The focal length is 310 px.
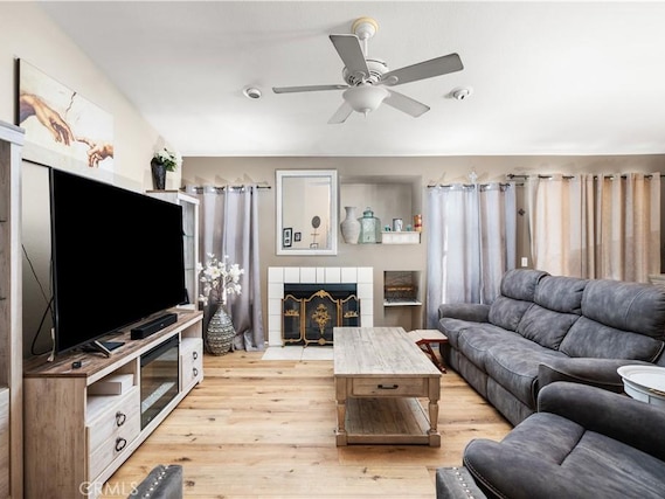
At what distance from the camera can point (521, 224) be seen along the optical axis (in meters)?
4.12

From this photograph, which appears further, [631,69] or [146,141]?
[146,141]

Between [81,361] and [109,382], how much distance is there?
25cm

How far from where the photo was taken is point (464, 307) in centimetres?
357

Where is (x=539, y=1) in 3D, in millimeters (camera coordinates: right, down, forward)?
(1277, -1531, 1954)

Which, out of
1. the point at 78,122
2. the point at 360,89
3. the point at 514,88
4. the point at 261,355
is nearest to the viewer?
the point at 360,89

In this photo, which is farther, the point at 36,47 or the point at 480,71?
the point at 480,71

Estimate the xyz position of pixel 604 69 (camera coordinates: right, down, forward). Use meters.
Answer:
(2.19, -1.45, 2.55)

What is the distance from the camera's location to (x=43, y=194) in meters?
2.05

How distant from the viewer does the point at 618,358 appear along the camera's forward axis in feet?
6.79

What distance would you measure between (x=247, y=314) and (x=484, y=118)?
3.54 metres

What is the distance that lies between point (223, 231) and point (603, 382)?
3786 mm

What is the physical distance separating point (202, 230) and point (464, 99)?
3.32 metres

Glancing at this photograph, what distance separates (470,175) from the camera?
4095 mm

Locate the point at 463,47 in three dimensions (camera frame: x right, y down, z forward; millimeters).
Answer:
(961, -1485, 2313)

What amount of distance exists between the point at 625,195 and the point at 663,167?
666 mm

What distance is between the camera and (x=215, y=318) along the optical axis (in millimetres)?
3721

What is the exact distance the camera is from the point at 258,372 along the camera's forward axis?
10.5ft

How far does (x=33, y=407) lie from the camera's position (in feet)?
4.78

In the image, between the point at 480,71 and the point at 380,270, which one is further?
the point at 380,270

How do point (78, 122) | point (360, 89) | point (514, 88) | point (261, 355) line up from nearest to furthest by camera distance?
point (360, 89) → point (78, 122) → point (514, 88) → point (261, 355)

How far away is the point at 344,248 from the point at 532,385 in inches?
101

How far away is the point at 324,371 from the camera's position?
3.21 metres
